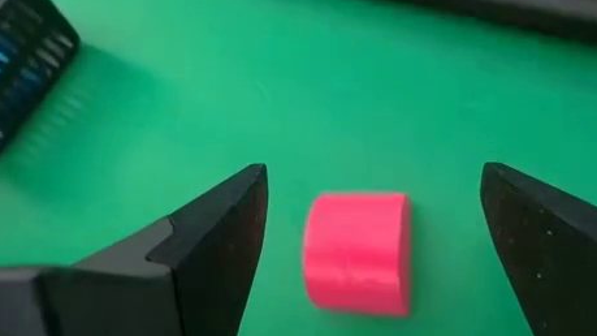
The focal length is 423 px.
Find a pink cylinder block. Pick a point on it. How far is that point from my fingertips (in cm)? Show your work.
Where the fingertips would meet: at (373, 180), depth: about 10.9 cm
Pink cylinder block: at (357, 250), depth: about 12.9 cm
Forward = object depth - fingertip depth = 12.9 - 10.9 = 2.0 cm
Right of the fingertips: about -0.3 cm
Down from the fingertips: about 2.5 cm
Distance = sqrt(forward^2 + right^2 + down^2) = sqrt(2.0^2 + (-0.3)^2 + 2.5^2) = 3.2 cm
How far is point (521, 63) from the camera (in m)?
0.164
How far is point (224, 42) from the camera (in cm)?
22.8
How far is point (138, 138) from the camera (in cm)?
21.2
